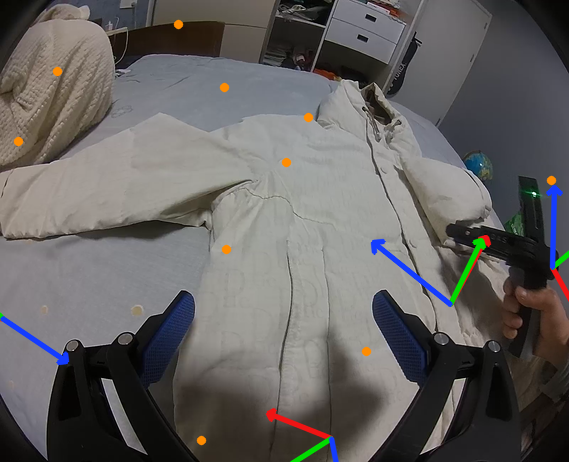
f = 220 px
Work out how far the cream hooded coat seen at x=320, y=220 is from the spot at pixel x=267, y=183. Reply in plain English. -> ~2.8 in
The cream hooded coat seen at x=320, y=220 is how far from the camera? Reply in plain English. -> The cream hooded coat seen at x=320, y=220 sits about 9.4 in away.
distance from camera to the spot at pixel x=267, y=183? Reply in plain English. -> It's 9.4 in away.
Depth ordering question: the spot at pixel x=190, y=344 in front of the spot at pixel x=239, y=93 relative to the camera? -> Yes.
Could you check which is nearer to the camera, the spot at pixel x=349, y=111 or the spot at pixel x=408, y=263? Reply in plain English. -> Looks like the spot at pixel x=408, y=263.
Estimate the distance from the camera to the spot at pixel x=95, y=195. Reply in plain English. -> Depth: 7.2 in.
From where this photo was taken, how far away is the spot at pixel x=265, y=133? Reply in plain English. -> That's 12.4 in.
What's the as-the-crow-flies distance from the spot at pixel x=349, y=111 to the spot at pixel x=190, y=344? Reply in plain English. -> Close to 18.5 in.
